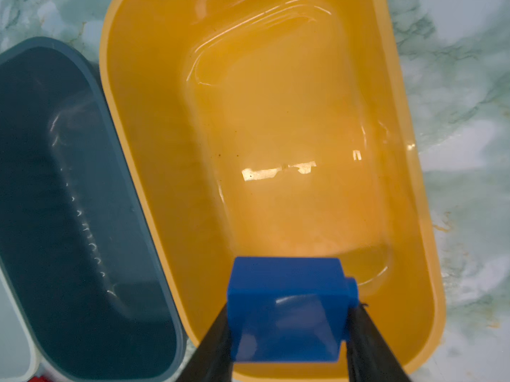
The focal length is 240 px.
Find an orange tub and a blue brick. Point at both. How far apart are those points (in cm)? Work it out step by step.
Orange tub: pixel (147, 154), depth ≈ 15.7 cm
Blue brick: pixel (289, 299), depth ≈ 7.5 cm
Offset in the image plane ≈ 10.4 cm
Depth offset = 15.7 − 7.5 = 8.2 cm
Distance = √(offset in the image plane² + depth offset²) = √(10.4² + 8.2²) = 13.2 cm
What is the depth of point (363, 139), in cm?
17.2
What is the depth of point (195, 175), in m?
0.195
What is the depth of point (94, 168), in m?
0.240
